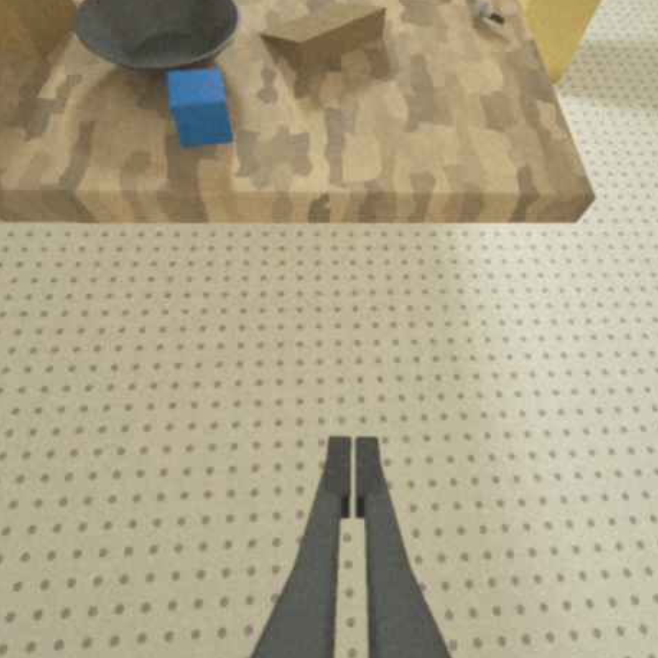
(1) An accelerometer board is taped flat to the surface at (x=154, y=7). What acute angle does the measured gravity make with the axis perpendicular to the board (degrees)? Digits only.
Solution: 46
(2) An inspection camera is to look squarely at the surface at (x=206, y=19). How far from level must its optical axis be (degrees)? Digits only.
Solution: 44
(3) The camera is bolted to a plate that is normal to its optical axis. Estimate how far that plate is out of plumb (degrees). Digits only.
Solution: 65
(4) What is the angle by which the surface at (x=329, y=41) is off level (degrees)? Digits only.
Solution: 89
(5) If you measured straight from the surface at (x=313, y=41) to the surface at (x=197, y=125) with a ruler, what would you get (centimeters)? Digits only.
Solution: 10.9
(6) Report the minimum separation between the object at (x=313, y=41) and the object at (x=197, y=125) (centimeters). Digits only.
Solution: 6.5
